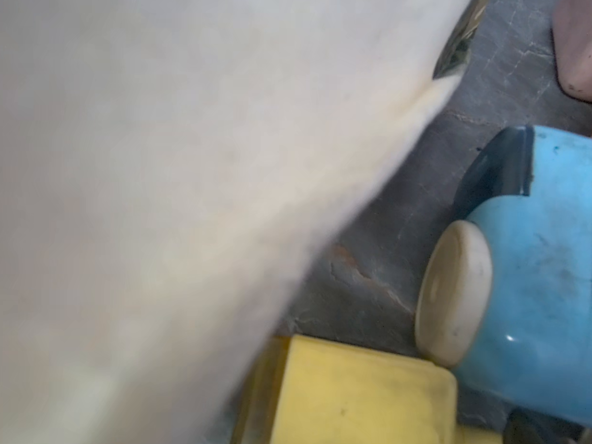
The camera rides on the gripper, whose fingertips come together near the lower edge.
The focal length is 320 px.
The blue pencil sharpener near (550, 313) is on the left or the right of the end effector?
That's right.
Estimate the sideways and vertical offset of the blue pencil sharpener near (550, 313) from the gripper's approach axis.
Go 5.6 cm right and 3.4 cm up.
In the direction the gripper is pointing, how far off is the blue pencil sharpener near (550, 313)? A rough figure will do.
Estimated 1 centimetre.
